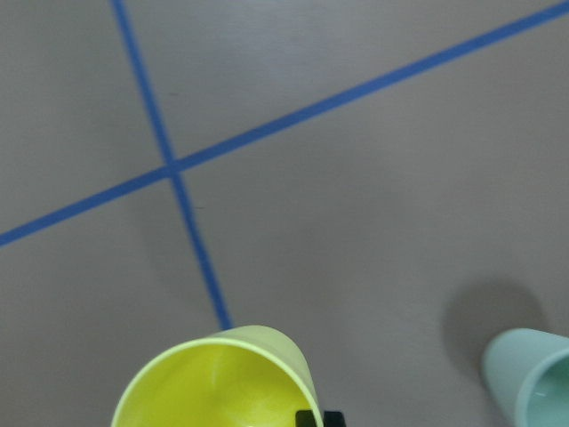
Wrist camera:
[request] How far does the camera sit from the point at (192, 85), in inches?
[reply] Somewhere near 13.2 in.
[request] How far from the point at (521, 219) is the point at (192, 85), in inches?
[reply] roughly 11.0 in
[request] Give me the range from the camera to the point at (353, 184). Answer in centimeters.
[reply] Looks like 32.4 cm.
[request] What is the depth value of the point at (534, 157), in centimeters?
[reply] About 31.3 cm.
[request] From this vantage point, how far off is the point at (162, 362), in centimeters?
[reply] 17.3 cm from the camera.
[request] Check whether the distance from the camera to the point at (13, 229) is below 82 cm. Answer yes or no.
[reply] yes
